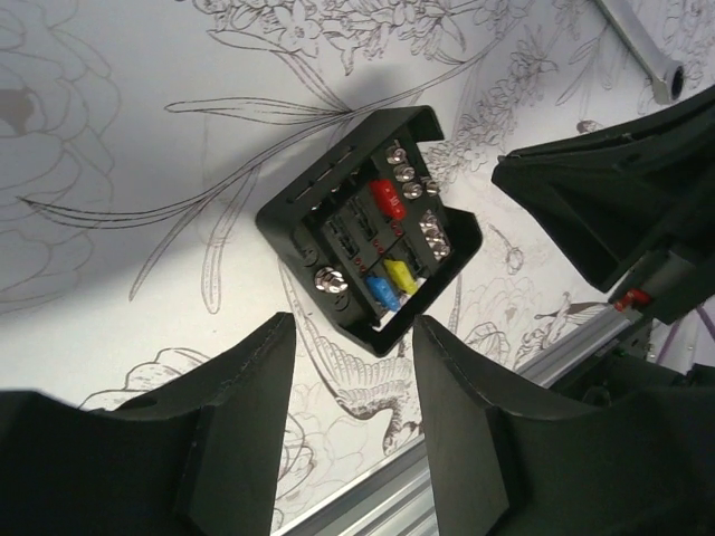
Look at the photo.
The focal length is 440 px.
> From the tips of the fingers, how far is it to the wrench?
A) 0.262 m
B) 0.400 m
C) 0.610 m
B
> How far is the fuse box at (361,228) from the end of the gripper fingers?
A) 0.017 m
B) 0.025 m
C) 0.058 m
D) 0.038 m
C
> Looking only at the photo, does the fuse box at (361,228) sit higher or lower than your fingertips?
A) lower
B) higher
B
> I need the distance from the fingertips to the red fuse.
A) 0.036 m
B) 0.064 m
B
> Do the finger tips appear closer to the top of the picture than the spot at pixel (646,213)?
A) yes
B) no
B
